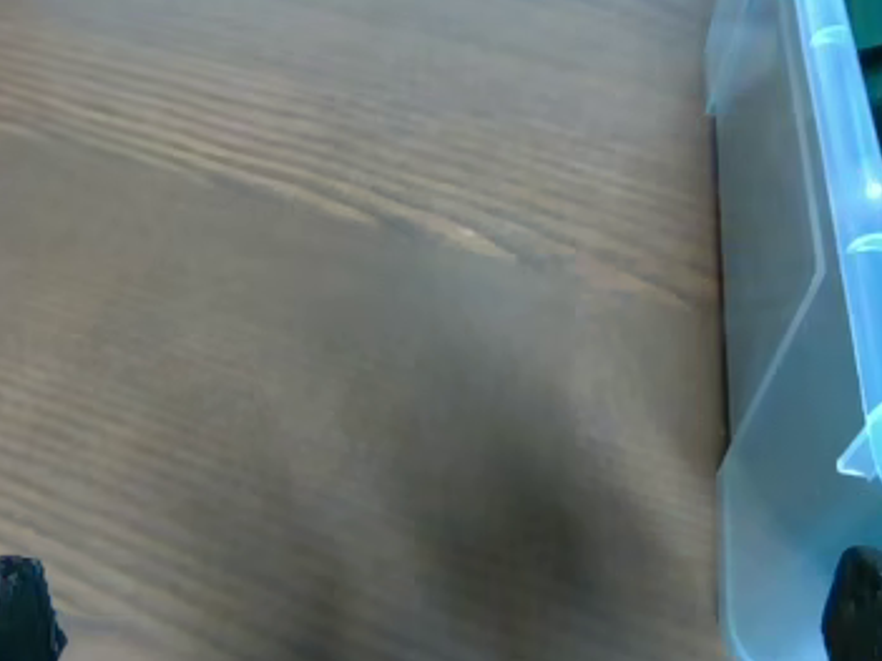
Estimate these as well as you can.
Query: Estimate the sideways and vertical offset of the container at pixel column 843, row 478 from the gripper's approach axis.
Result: 3.6in to the right, 1.5in down
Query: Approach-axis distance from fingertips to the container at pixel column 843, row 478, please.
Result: 2.7in
